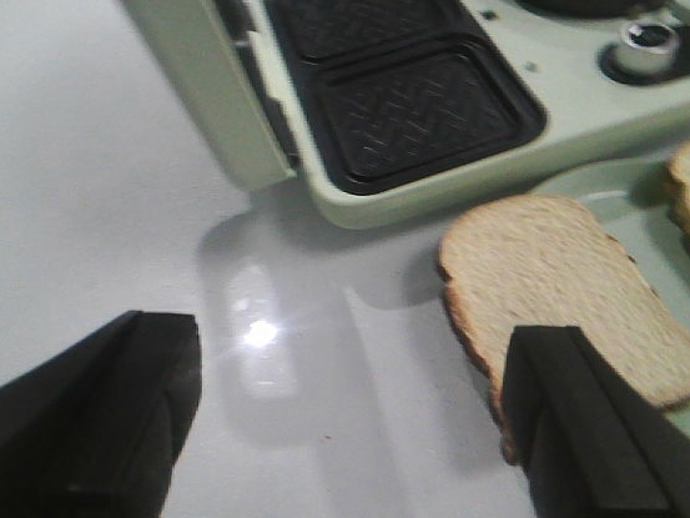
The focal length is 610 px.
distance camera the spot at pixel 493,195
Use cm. 40 cm
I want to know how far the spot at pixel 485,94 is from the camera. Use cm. 38 cm
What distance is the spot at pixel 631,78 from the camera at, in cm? 37 cm
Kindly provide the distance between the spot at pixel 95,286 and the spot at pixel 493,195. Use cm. 26 cm
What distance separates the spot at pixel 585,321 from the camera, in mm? 314 mm
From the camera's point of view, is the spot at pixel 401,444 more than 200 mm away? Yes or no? Yes
